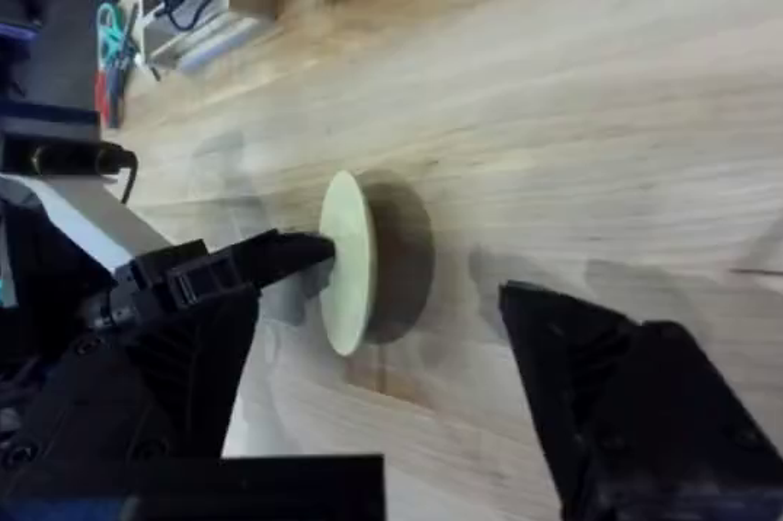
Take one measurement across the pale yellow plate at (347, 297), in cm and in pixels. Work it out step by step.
Real size ≈ 11.1 cm
Opposite edges: (346, 172), (350, 354)
Size in the image = √((350 − 346)² + (354 − 172)²) = 182 px
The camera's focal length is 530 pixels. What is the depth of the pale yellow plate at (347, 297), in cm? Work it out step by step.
Depth = focal length × real size ÷ size in the image = 530 × 11.1 ÷ 182 = 32.3 cm
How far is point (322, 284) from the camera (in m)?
0.38
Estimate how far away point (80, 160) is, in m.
0.40
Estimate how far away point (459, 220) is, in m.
0.30
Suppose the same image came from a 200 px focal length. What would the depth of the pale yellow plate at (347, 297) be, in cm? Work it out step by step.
Depth = focal length × real size ÷ size in the image = 200 × 11.1 ÷ 182 = 12.2 cm
